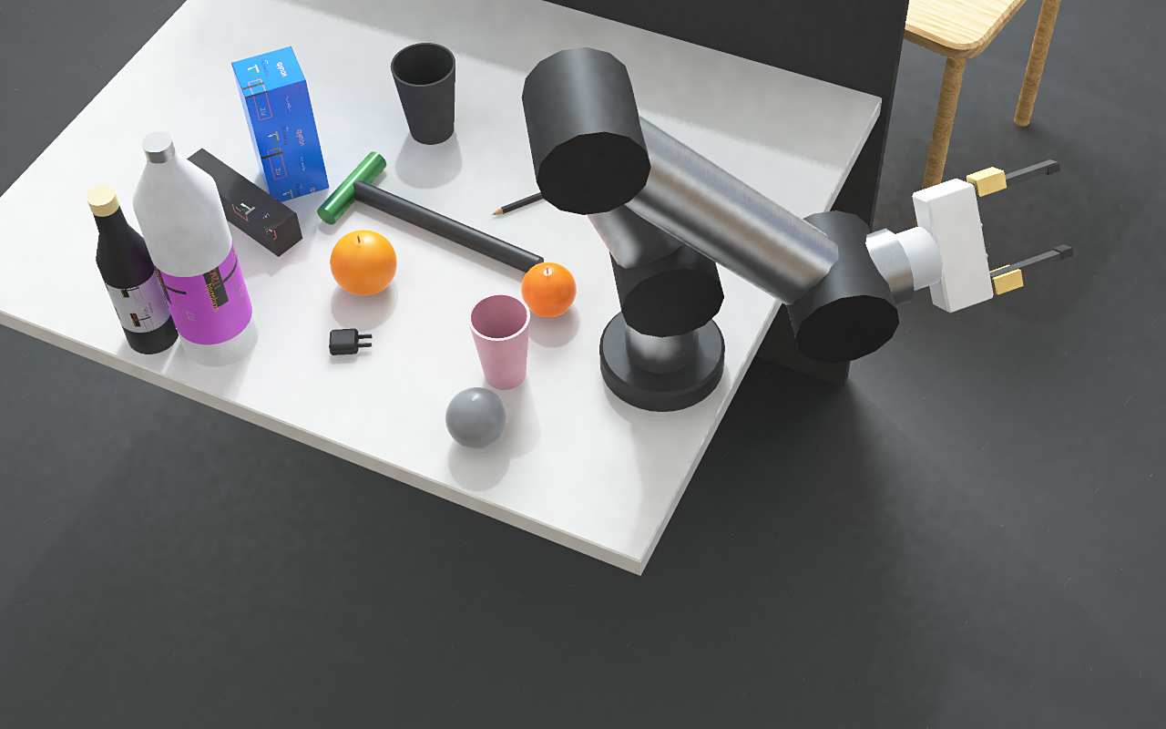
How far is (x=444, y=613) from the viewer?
231.9 cm

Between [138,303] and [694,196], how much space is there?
0.653 m

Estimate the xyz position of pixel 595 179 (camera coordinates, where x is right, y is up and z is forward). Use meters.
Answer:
(0.011, 0.171, 1.489)

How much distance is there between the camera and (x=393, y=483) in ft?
8.075

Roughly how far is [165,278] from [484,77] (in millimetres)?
582

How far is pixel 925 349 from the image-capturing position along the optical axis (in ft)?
8.500

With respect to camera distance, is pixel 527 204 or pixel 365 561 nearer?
pixel 527 204

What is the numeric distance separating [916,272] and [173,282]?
0.784 meters

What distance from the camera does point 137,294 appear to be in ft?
5.801

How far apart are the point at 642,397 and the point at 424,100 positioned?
49.4 centimetres

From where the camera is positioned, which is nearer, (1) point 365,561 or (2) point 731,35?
(2) point 731,35

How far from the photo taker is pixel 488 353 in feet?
5.713

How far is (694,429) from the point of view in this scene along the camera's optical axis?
176.0cm

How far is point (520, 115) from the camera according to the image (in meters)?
2.075

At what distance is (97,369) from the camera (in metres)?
2.616

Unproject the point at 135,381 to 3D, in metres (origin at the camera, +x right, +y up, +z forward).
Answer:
(-0.723, -0.027, 2.599)

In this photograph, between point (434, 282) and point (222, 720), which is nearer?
point (434, 282)
